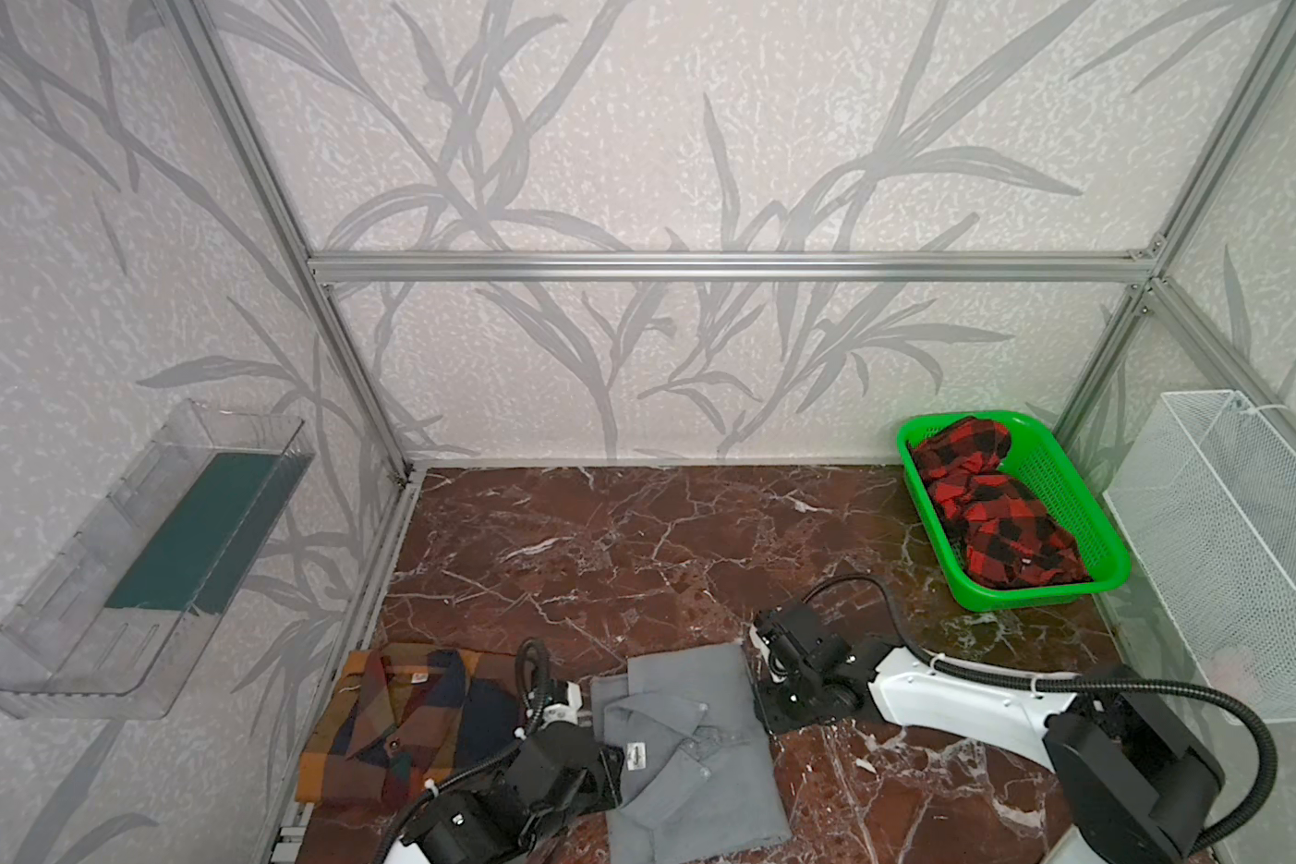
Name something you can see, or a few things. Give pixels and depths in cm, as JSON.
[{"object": "red black plaid shirt", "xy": [1004, 536], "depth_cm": 106.2}, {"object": "aluminium cage frame", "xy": [328, 269], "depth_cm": 96.2}, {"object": "green plastic basket", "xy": [1035, 459], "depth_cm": 118.2}]
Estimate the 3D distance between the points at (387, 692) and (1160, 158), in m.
1.225
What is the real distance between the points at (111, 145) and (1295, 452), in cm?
126.2
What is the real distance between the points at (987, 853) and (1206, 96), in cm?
95.4
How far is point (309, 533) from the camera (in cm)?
102.0
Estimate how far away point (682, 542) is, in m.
1.134
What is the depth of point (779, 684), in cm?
82.4
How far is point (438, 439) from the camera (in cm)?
125.2
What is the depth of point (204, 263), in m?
0.800
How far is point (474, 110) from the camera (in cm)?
83.5
